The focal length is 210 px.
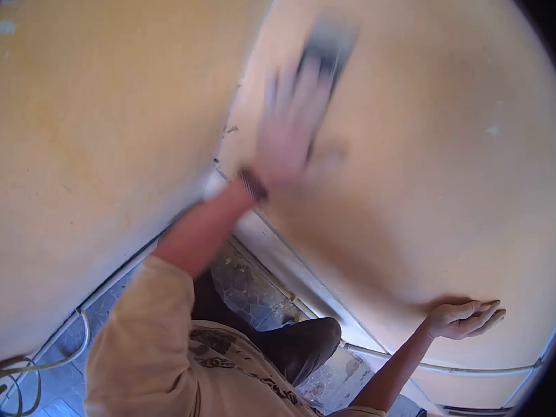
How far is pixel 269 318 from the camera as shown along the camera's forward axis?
0.72 meters

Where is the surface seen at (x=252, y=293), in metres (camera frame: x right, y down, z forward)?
(-0.088, 0.304, 0.715)

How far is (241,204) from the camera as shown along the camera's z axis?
0.28 metres

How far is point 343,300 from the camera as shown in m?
0.52

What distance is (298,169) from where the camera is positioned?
25.0 cm

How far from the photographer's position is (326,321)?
1.920 ft

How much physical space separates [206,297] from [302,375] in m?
0.34

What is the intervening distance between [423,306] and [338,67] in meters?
0.37

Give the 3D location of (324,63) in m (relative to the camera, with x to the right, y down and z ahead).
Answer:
(0.047, -0.132, 0.160)

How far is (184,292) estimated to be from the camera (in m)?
0.24

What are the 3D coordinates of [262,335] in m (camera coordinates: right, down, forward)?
(-0.033, 0.320, 0.470)

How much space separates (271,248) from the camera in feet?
1.92

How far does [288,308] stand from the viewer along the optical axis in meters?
0.75

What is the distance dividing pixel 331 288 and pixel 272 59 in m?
0.51

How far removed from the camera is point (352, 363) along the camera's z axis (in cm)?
78.3
